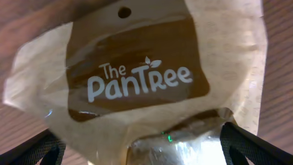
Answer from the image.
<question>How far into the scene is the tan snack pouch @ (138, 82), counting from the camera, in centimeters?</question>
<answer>About 7.4 cm.</answer>
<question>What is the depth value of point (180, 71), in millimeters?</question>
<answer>Point (180, 71) sits about 74 mm away.</answer>
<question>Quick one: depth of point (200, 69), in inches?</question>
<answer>I'd estimate 3.0 in.</answer>
